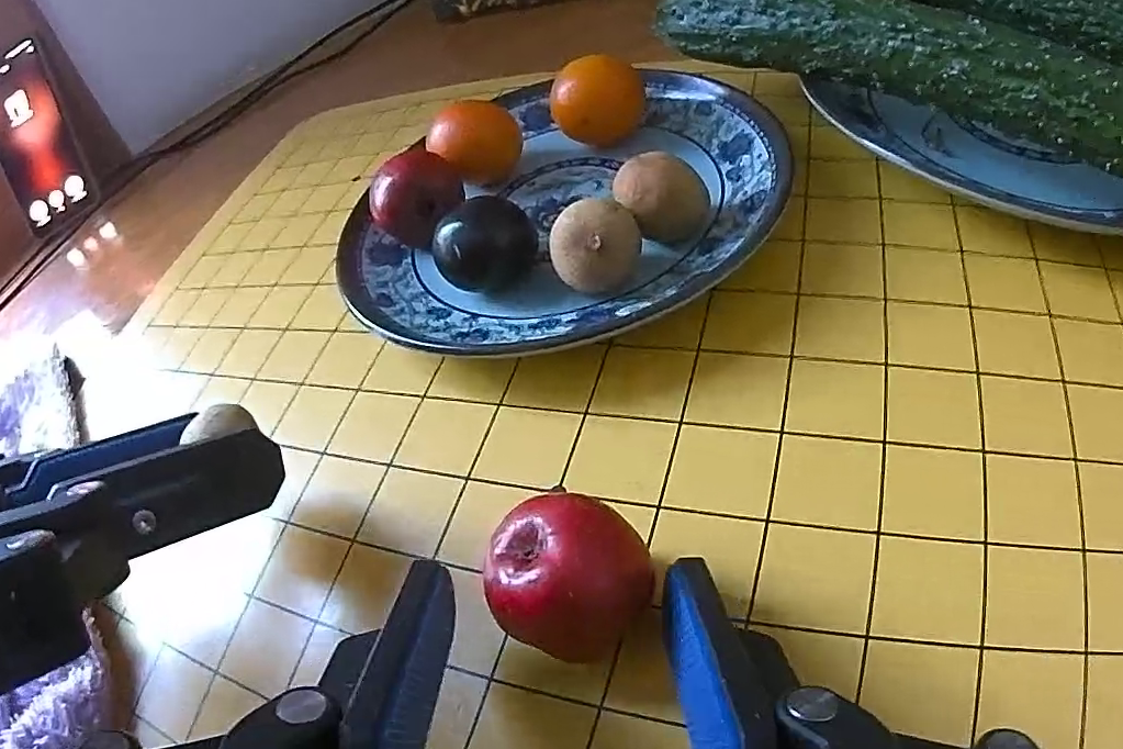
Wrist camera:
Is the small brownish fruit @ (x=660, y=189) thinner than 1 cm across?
no
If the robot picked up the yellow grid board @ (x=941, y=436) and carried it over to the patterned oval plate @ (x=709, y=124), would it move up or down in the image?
up
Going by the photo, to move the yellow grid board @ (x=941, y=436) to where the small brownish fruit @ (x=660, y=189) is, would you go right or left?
left
